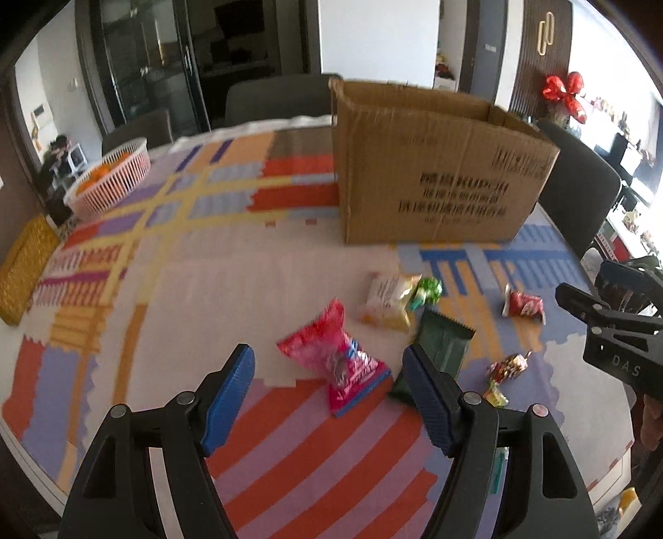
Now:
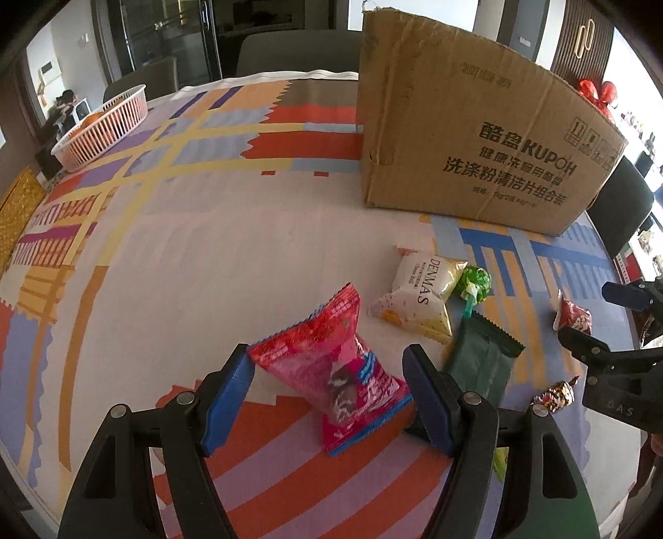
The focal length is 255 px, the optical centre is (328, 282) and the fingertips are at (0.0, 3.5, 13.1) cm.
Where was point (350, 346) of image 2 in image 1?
[339, 337]
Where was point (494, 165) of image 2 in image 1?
[436, 200]
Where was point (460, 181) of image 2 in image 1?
[413, 216]
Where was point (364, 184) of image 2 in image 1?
[343, 228]
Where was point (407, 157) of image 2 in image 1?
[369, 207]
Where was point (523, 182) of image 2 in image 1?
[463, 207]
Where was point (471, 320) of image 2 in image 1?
[428, 316]
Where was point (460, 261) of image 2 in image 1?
[416, 275]
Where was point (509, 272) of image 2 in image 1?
[462, 277]
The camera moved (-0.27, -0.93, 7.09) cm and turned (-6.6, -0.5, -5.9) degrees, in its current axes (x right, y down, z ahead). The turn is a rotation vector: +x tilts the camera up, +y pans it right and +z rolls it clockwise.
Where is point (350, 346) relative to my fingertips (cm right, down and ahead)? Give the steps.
Same point in image 1: (339, 337)
Lens distortion: small
With the camera's turn undone = (339, 337) rotated by (6.6, 0.5, 5.9) degrees = (337, 308)
Parallax in y = 308 - 346 = -38 px
Pixels from centre = 308 - 282 = 26 px
Depth = (focal length * move down - pixels from centre * move ahead) / parallax = (255 * (-0.93) - 26 * 7.09) / (-38) = (-237.15 - 184.34) / (-38) = -421.49 / (-38) = 11.1 cm
Right of the camera = (x - centre x) * depth / focal length = (350 - 328) * 11.1 / 255 = 1.0 cm
Down from the camera = (y - centre y) * depth / focal length = (346 - 282) * 11.1 / 255 = 2.8 cm
Offset = (right, down, depth) - fingertips = (1.0, 2.8, 11.1) - (0.0, 3.5, 13.1) = (1.0, -0.7, -2.0) cm
Would closing now pinch that exact spot? maybe
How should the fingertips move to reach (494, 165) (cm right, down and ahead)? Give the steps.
Same point in image 1: (436, 200)
Lens distortion: too large to triangulate
Depth ~ 13.7 cm
Right of the camera ~ 11.7 cm
Down from the camera ~ -8.2 cm
Offset = (right, down, depth) - fingertips = (11.7, -8.2, 13.7) - (0.0, 3.5, 13.1) = (11.7, -11.7, 0.6) cm
Would closing now pinch that exact spot? no
